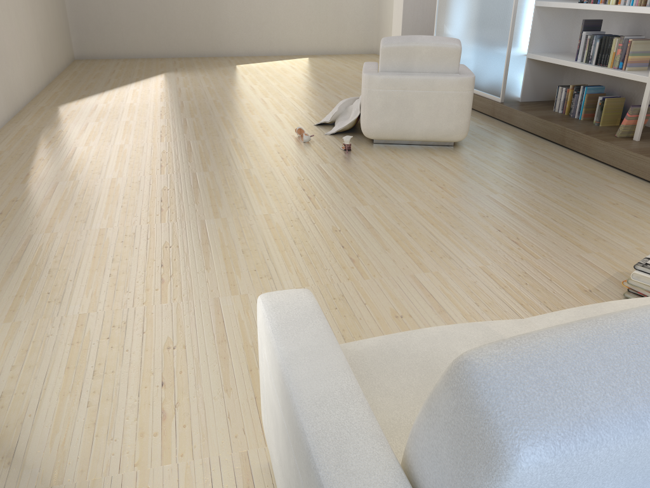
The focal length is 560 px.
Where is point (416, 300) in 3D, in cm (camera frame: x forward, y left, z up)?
(241, -39, -24)

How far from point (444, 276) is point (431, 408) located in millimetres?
1895

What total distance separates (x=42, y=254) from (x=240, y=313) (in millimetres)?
1172

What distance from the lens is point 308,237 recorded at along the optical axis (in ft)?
9.81

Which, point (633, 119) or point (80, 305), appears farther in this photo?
point (633, 119)

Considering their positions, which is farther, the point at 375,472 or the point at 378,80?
the point at 378,80

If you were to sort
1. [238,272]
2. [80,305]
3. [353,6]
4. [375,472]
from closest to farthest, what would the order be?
[375,472], [80,305], [238,272], [353,6]

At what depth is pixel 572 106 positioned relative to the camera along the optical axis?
5019 millimetres

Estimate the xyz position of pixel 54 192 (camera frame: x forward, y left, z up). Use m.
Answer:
(3.58, 1.72, 0.32)

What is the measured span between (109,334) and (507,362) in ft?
6.03

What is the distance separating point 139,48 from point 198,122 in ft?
17.2

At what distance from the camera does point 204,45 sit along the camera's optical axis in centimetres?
995

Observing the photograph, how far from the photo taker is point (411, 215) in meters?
3.29

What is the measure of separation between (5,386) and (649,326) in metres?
1.92

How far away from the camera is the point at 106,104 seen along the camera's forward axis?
6127 millimetres

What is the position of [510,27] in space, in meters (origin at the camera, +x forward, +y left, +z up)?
(5.33, -1.75, 2.05)

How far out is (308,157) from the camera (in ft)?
14.3

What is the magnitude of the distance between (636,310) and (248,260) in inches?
85.1

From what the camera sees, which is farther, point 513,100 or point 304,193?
point 513,100

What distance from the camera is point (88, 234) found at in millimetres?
2996

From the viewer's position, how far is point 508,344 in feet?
2.23

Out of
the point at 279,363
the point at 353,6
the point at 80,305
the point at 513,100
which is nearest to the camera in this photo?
the point at 279,363

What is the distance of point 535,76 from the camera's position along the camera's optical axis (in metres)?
5.58
